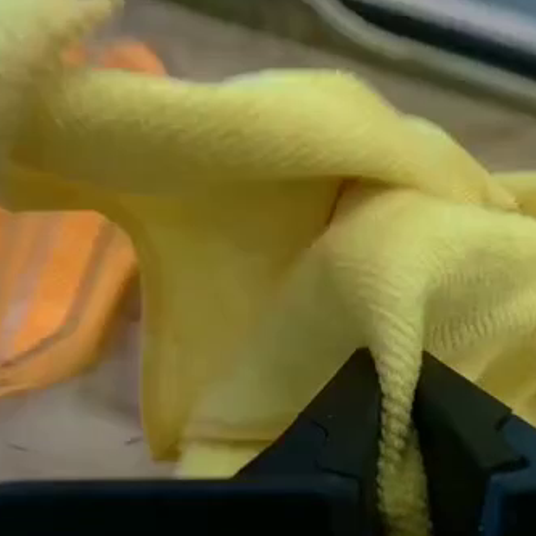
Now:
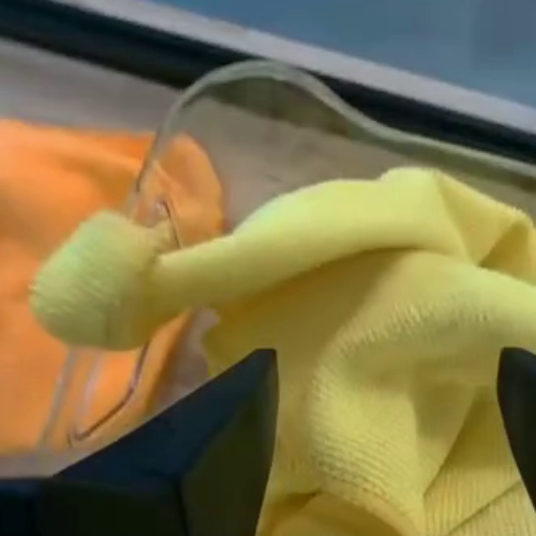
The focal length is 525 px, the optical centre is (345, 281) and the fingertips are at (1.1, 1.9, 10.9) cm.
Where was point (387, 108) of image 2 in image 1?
[374, 8]
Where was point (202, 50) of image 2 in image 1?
out of view
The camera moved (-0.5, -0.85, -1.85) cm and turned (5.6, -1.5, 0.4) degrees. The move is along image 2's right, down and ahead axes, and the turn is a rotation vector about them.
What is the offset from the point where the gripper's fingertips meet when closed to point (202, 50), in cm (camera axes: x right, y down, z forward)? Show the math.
In image 1: out of view, so can't triangulate
Depth ≈ 26.4 cm
Right of the camera = (x - centre x) · depth / focal length = (202 - 345) · 26.4 / 525 = -7.2 cm
Down from the camera = (y - centre y) · depth / focal length = (50 - 281) · 26.4 / 525 = -11.6 cm
From the fingertips = (right, down, depth) - fingertips = (-7.2, -11.6, 26.4) - (1.1, 1.9, 10.9) = (-8.3, -13.5, 15.5) cm
Between the fingers? no
